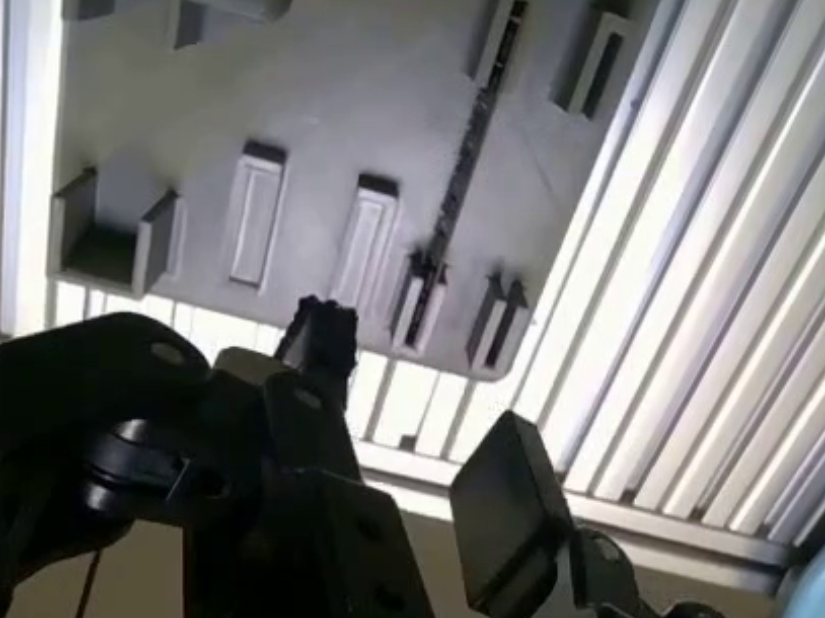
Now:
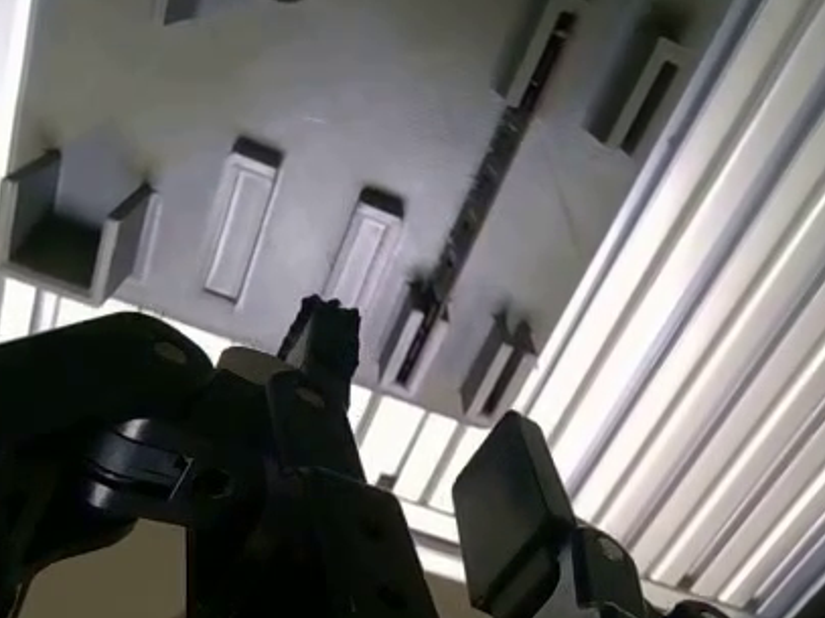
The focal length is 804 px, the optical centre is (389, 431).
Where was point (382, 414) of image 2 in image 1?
[397, 377]
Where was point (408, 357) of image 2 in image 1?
[413, 320]
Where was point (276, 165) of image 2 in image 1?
[282, 162]
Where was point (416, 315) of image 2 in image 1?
[416, 281]
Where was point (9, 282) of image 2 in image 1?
[61, 286]
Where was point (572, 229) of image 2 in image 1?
[550, 192]
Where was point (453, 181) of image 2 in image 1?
[438, 160]
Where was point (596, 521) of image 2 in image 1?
[603, 469]
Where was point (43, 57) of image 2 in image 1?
[75, 89]
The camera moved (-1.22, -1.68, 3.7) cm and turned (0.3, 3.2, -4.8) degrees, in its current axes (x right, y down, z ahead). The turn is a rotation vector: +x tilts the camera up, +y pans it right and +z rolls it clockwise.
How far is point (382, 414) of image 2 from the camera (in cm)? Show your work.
Same point in image 1: (397, 377)
Lens distortion: small
Corrected for the turn = (397, 377) rotated by (-0.3, -3.2, 4.8) degrees = (356, 380)
Parallax in y = 380 - 414 = -34 px
Pixels from centre = 380 - 431 = -51 px
Depth = (focal length · move down - pixels from centre · move ahead) / parallax = (804 · (-1.68) - (-51) · 3.7) / (-34) = (-1350.72 - (-188.7)) / (-34) = -1162.02 / (-34) = 34.2 cm
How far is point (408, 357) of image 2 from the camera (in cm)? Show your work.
Same point in image 1: (413, 320)
Lens distortion: small
Corrected for the turn = (413, 320) rotated by (-0.3, -3.2, 4.8) degrees = (377, 325)
Parallax in y = 325 - 357 = -32 px
Pixels from centre = 325 - 431 = -106 px
Depth = (focal length · move down - pixels from centre · move ahead) / parallax = (804 · (-1.68) - (-106) · 3.7) / (-32) = (-1350.72 - (-392.2)) / (-32) = -958.52 / (-32) = 30.0 cm
